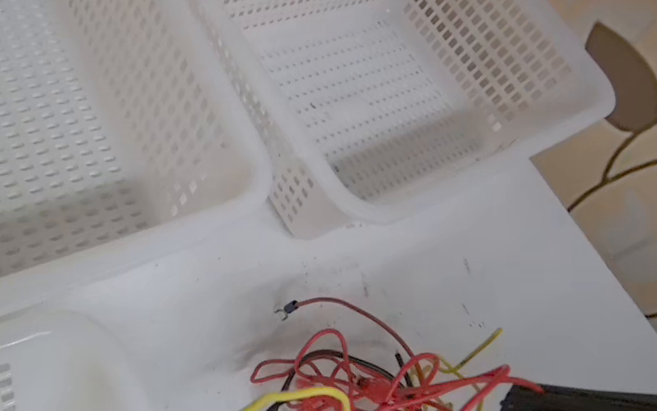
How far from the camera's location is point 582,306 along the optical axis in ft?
1.953

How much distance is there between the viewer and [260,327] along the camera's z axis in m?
0.406

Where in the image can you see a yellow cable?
(307, 392)

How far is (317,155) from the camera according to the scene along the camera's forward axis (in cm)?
37.0

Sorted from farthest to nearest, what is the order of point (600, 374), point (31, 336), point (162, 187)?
1. point (600, 374)
2. point (162, 187)
3. point (31, 336)

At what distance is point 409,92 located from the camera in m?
0.623

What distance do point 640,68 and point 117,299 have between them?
1.855 ft

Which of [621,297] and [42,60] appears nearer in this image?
[42,60]

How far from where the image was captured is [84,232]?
360 millimetres

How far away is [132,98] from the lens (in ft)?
1.320

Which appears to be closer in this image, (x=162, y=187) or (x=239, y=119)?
(x=239, y=119)

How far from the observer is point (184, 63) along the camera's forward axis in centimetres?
36.6

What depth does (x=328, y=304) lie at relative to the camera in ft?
1.469

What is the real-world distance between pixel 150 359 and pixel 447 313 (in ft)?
0.873

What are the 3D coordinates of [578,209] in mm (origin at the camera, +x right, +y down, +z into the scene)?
(269, 10, 731)

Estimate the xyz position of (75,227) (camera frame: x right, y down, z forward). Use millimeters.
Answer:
(-179, 13, 358)

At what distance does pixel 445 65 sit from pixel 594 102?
14.9 centimetres

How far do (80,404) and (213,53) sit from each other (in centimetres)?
22.7
